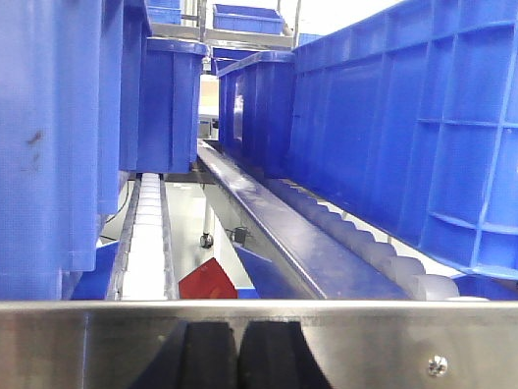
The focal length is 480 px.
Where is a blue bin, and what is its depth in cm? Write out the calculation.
Pixel: (169, 105)
Endpoints: (163, 172), (178, 40)
Span in pixels = √((178 − 163)² + (172 − 40)²) = 133 px
Physical span ≈ 17.7 cm
Distance from the camera = focal length × physical span ÷ span in pixels = 480 × 17.7 ÷ 133 = 63.9 cm
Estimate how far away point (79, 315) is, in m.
0.182
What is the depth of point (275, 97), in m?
0.632
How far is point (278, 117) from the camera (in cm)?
64.0
